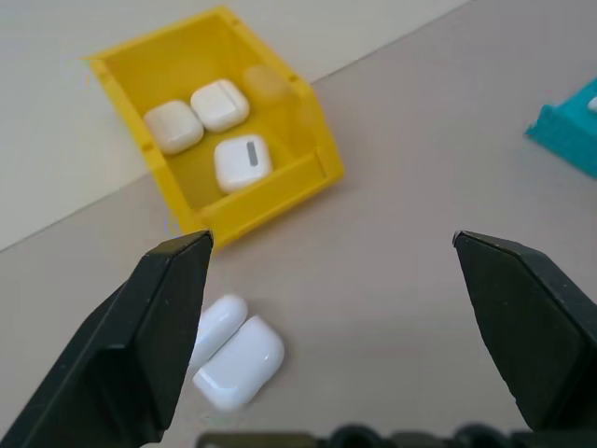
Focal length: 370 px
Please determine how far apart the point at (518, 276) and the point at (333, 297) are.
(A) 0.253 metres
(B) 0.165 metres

B

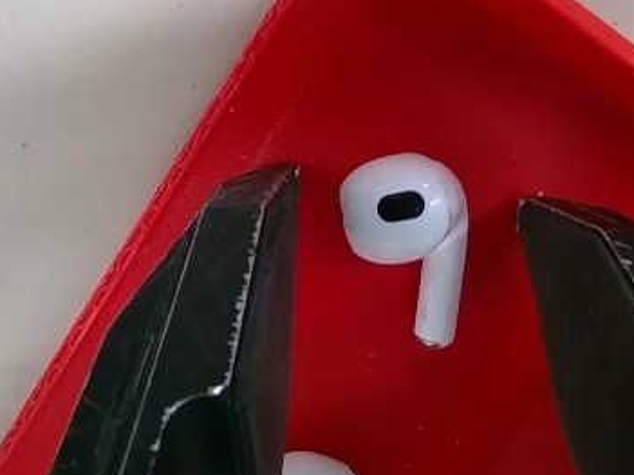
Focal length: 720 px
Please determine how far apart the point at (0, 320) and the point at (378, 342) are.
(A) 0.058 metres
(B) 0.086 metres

A

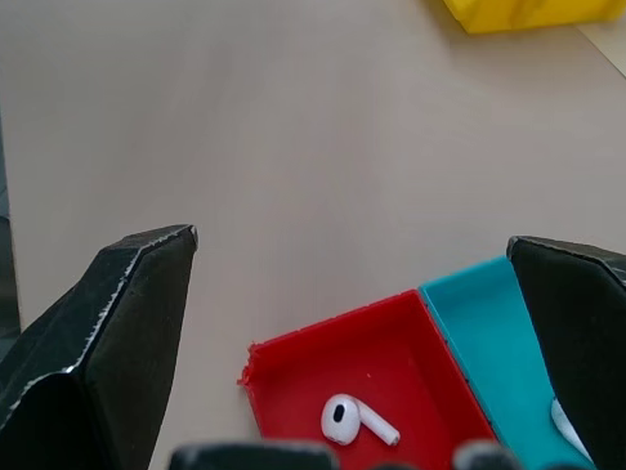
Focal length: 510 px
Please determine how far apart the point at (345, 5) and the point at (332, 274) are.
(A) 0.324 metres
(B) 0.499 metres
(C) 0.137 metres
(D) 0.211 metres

D

